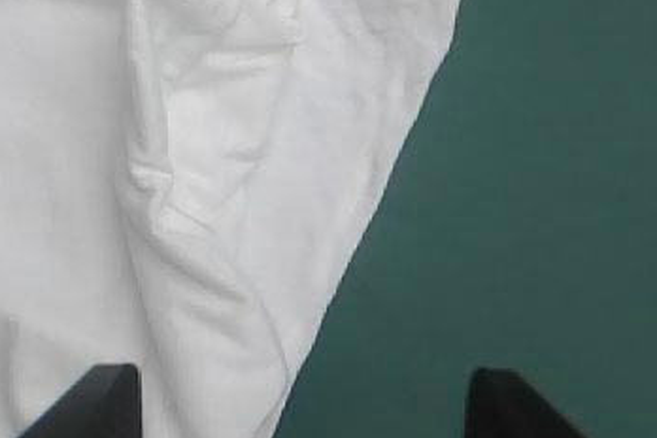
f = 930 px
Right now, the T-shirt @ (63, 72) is 243 mm from the gripper tips.
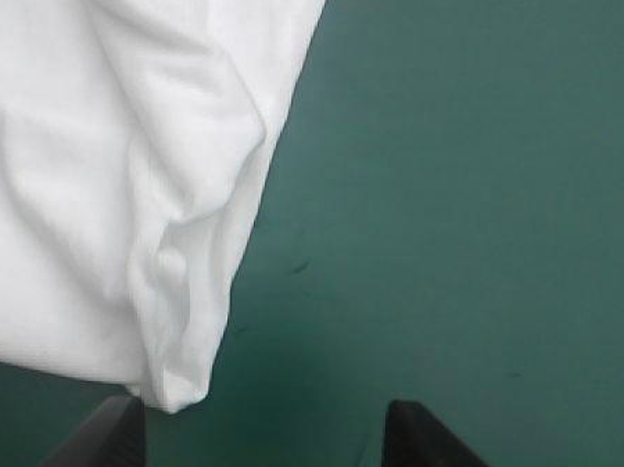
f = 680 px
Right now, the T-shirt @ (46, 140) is 165 mm from the gripper tips.
